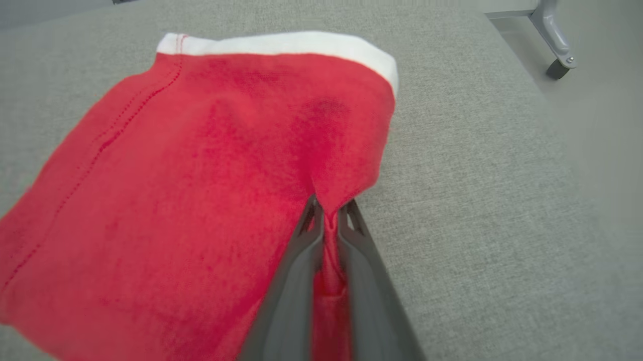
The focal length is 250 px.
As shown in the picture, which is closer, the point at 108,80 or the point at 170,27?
the point at 108,80

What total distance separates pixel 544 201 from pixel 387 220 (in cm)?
10.7

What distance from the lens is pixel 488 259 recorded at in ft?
0.455

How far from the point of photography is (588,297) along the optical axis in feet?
0.442

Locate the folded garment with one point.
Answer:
(201, 165)

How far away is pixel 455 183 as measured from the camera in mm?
155

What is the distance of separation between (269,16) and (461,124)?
0.579 feet

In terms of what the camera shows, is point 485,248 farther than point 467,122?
No

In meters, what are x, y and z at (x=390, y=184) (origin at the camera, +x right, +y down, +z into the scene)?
(0.043, 0.003, 0.152)

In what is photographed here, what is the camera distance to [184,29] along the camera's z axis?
0.196 metres

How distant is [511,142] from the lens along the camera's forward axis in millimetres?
171

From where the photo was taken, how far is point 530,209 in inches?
5.98

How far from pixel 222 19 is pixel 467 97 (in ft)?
0.675

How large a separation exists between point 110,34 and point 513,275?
336mm

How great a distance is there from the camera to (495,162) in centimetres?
16.4

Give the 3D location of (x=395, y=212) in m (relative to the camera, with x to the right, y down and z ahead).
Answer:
(0.044, 0.020, 0.145)

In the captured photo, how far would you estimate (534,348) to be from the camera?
4.86 inches

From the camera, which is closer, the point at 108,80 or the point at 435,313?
the point at 435,313
